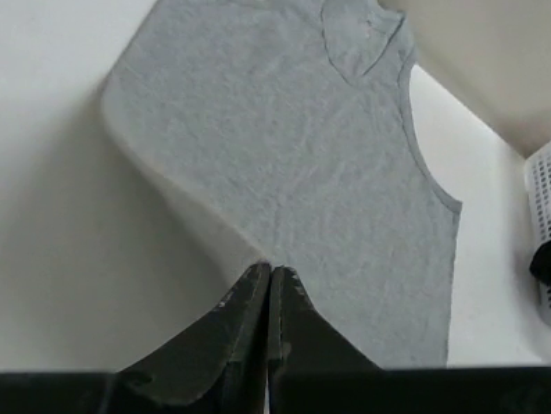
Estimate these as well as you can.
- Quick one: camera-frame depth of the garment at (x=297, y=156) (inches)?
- It's roughly 20.0 in from the lens.
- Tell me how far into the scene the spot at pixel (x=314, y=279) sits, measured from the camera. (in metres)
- I'd say 0.472 m.
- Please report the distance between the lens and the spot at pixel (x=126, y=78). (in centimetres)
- Close to 41.2 cm.
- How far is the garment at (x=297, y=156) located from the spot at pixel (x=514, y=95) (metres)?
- I get 0.453 m.
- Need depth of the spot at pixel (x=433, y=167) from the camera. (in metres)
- Estimated at 0.667 m.
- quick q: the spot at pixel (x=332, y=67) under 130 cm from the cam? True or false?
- true
